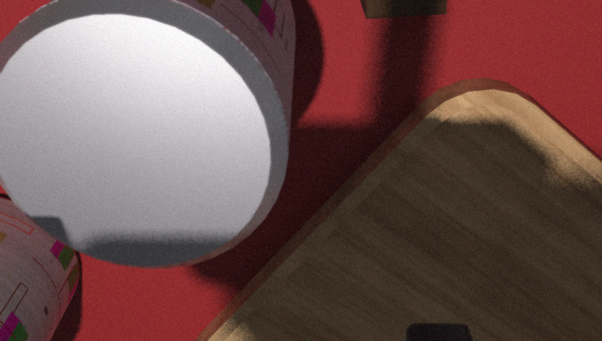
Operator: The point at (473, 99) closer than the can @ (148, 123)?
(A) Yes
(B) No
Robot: (B) No
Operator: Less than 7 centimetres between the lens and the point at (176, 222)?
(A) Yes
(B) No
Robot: (B) No
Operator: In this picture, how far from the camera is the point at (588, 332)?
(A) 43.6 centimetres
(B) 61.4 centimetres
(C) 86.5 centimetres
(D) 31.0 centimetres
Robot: (D) 31.0 centimetres
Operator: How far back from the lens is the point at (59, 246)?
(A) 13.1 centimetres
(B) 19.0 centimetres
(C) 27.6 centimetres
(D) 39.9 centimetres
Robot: (C) 27.6 centimetres
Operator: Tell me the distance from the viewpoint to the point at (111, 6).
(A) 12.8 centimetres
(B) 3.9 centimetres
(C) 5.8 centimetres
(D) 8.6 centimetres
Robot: (A) 12.8 centimetres
